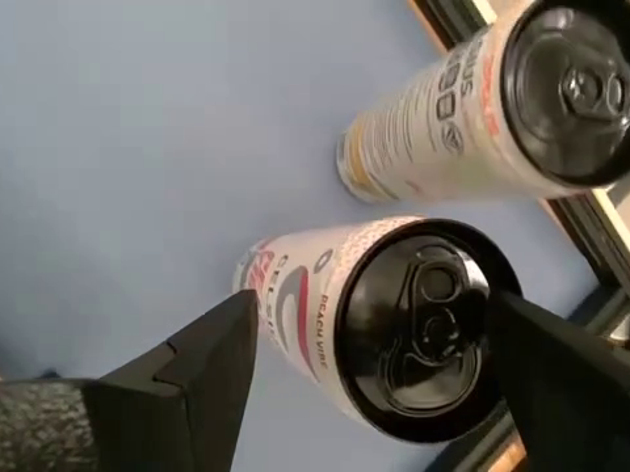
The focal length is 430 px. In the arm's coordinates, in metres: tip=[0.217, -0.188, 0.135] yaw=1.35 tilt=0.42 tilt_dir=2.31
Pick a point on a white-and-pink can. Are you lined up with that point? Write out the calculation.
White-and-pink can: at (416, 329)
Spot straight below the gripper: (378, 312)
Offset right in the image ≈ 0.004 m
Offset up in the image ≈ -0.001 m
Image right, in the arm's axes = (cos(yaw), sin(yaw)) = (cos(1.35), sin(1.35)) = (0.219, 0.976)
Image up, in the arm's axes = (-sin(yaw), cos(yaw)) = (-0.976, 0.219)
Move = offset right × image right + offset up × image up = 0.004 × (0.219, 0.976) + (-0.001) × (-0.976, 0.219) = (0.002, 0.004) m
Goal = tip + move = (0.217, -0.188) + (0.002, 0.004) = (0.219, -0.184) m
Length of the move = √(0.002² + 0.004²) = 0.004 m
Lined up (within 0.02 m)? 0.004 < 0.02, so yes
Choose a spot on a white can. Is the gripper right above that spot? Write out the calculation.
White can: at (528, 92)
Spot straight below the gripper: (378, 312)
Offset right in the image ≈ 0.040 m
Offset up in the image ≈ 0.058 m
Image right, in the arm's axes = (cos(yaw), sin(yaw)) = (cos(1.35), sin(1.35)) = (0.219, 0.976)
Image up, in the arm's axes = (-sin(yaw), cos(yaw)) = (-0.976, 0.219)
Move = offset right × image right + offset up × image up = 0.040 × (0.219, 0.976) + 0.058 × (-0.976, 0.219) = (-0.048, 0.052) m
Goal = tip + move = (0.217, -0.188) + (-0.048, 0.052) = (0.169, -0.136) m
Length of the move = √((-0.048)² + 0.052²) = 0.071 m
Lined up (within 0.02 m)? 0.071 ≥ 0.02, so no
